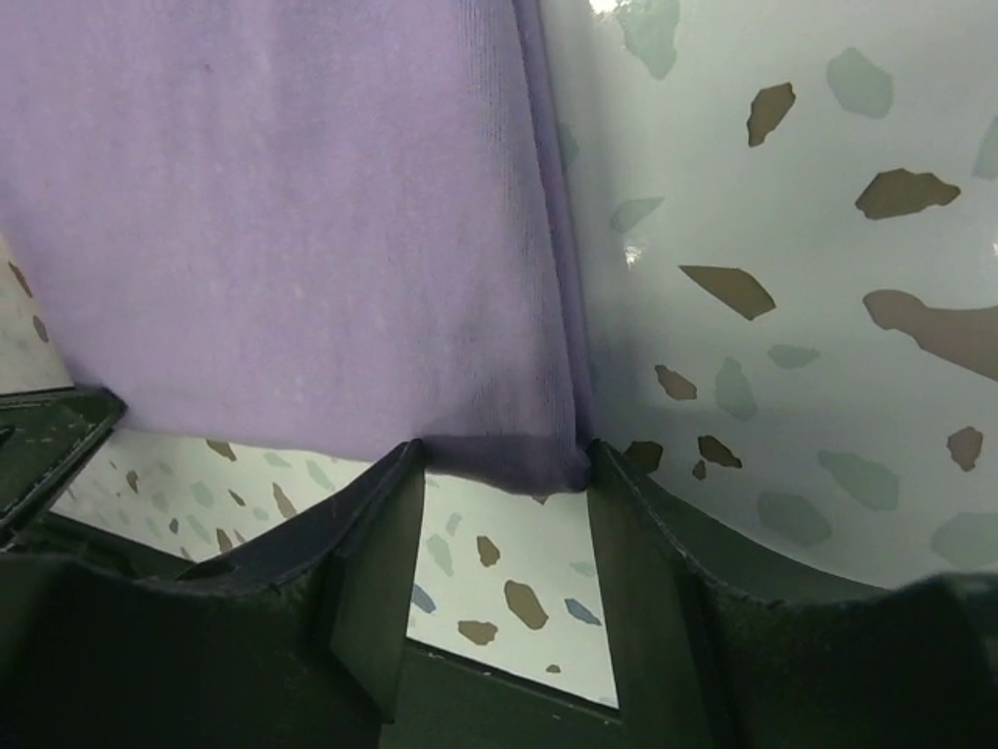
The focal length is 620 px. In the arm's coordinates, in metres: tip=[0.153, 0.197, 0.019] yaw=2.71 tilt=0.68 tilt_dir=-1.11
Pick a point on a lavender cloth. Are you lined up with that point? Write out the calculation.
Lavender cloth: at (275, 225)
Spot straight below the gripper: (506, 457)
Gap right in the picture ≈ -0.073 m
Gap up in the picture ≈ 0.048 m
Picture right, in the arm's axes = (cos(yaw), sin(yaw)) = (cos(2.71), sin(2.71)) = (-0.908, 0.418)
Picture up, in the arm's axes = (-sin(yaw), cos(yaw)) = (-0.418, -0.908)
Move = gap right × picture right + gap up × picture up = -0.073 × (-0.908, 0.418) + 0.048 × (-0.418, -0.908) = (0.046, -0.074) m
New position = tip + move = (0.153, 0.197) + (0.046, -0.074) = (0.199, 0.123) m
Distance to move = √(0.046² + (-0.074)²) = 0.087 m
Lined up (within 0.02 m)? 0.087 ≥ 0.02, so no
